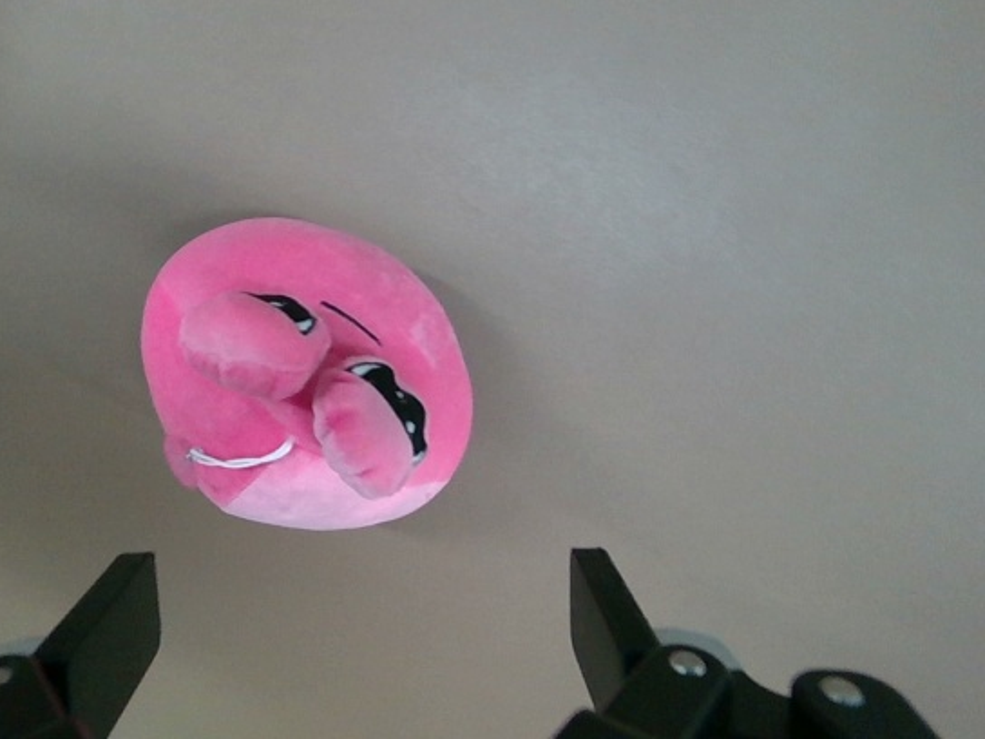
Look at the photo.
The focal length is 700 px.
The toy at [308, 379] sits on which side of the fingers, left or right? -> Left for the toy at [308, 379].
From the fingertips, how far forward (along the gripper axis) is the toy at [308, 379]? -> 0.106 metres ahead.
